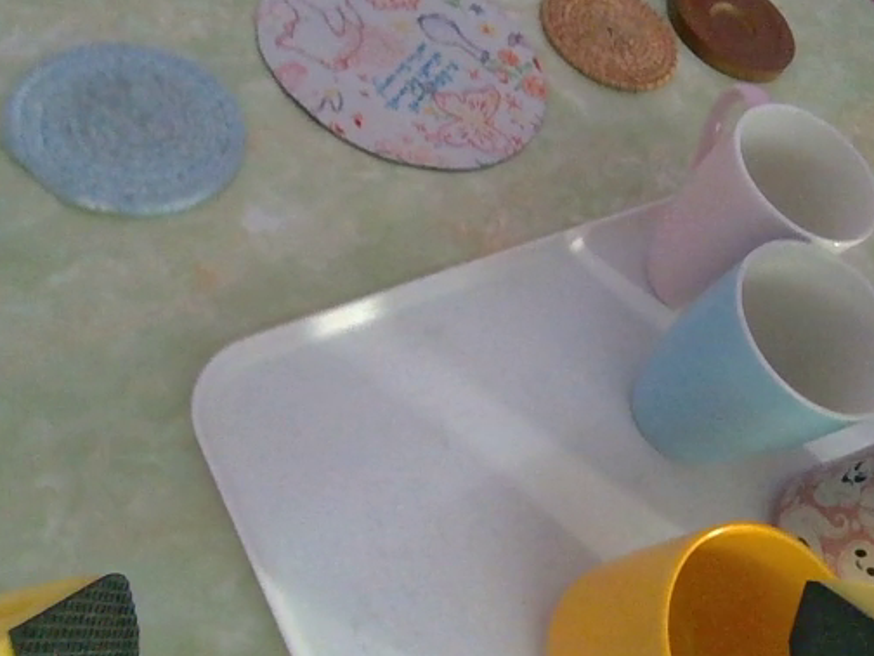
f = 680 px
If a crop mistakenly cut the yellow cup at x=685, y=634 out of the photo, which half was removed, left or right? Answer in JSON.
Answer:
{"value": "right"}
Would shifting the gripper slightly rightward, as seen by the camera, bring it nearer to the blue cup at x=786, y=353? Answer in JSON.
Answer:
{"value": "yes"}
